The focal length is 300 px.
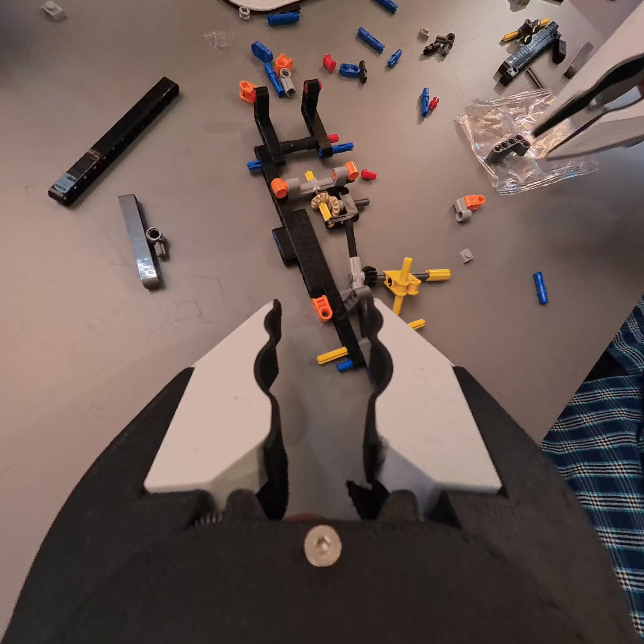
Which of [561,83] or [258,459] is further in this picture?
[561,83]

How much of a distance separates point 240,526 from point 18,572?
154mm

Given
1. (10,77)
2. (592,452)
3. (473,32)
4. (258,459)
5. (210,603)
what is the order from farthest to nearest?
(473,32)
(592,452)
(10,77)
(258,459)
(210,603)

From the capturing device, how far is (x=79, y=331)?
0.154 m

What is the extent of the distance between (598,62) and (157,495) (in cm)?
26.7

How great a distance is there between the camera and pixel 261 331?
10.9 cm

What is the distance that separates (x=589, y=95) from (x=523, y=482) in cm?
21.8

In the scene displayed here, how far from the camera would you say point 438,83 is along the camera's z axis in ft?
0.854

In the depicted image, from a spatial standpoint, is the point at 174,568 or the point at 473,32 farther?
the point at 473,32

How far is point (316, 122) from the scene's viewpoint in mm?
206

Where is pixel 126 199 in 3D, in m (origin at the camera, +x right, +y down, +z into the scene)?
(-0.107, -0.066, 0.169)

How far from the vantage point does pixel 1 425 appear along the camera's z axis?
137 mm

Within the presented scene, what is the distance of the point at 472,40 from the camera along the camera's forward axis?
28.5 centimetres

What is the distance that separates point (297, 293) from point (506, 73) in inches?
10.96

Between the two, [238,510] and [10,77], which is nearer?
[238,510]

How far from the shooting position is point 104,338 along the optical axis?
6.12 inches

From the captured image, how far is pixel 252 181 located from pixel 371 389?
0.494ft

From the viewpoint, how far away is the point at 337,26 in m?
0.251

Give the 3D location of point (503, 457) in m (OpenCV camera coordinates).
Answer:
(0.040, 0.030, 0.065)

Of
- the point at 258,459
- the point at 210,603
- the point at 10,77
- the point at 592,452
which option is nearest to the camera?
the point at 210,603

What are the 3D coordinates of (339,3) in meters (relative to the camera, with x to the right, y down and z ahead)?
(0.013, -0.256, 0.258)

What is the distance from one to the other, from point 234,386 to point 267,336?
2.5 centimetres

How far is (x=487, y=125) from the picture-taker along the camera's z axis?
259 mm
